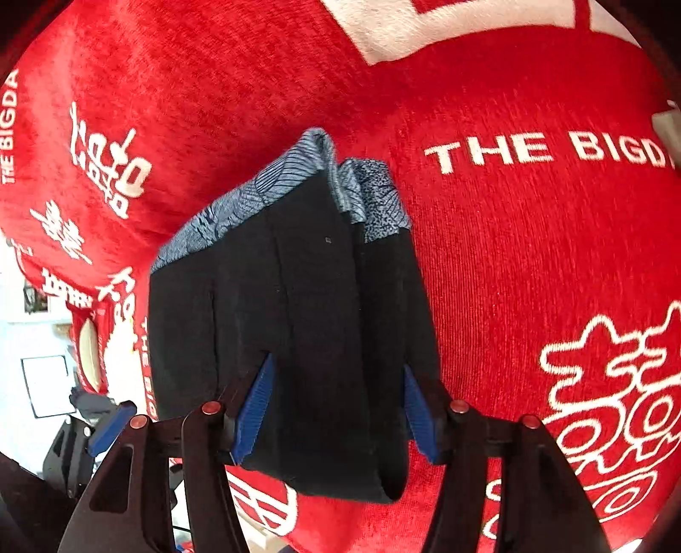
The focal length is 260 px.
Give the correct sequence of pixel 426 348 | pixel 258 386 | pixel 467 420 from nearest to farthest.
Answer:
pixel 467 420 → pixel 258 386 → pixel 426 348

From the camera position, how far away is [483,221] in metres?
0.136

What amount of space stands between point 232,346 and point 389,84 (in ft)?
0.664

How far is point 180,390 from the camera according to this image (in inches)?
7.02

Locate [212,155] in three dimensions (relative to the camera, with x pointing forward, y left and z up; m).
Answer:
(0.187, 0.105, 0.114)

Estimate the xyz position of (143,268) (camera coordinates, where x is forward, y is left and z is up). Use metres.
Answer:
(0.449, 0.407, 0.040)

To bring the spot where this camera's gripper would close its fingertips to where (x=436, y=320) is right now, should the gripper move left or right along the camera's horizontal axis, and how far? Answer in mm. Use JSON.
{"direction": "right", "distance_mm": 60}

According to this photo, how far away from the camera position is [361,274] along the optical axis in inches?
5.27

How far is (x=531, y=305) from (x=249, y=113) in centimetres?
22.1

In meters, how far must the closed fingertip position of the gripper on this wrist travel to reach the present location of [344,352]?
0.013

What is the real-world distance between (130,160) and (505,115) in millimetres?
314

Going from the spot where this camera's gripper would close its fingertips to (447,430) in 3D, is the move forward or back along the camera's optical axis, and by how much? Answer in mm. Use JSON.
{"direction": "back", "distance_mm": 62}

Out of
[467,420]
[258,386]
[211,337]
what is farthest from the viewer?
[211,337]

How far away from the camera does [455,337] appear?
0.140m

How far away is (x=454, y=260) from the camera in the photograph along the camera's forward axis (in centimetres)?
14.5

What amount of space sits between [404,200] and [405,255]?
0.182 ft

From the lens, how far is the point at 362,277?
133 mm

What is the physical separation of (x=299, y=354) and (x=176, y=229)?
30.7 cm

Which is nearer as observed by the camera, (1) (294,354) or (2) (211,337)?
(1) (294,354)

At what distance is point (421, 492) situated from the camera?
5.21 inches

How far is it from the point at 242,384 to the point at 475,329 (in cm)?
12.4

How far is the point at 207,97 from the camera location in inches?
4.95

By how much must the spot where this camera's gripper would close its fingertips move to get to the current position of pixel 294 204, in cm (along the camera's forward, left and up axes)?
(0.8, 2.3, 8.2)

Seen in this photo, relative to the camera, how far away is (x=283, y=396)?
12.4 centimetres

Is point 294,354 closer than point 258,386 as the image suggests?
No

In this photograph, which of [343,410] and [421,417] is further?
[343,410]

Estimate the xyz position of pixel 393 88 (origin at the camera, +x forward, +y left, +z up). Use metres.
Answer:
(0.135, -0.040, 0.134)
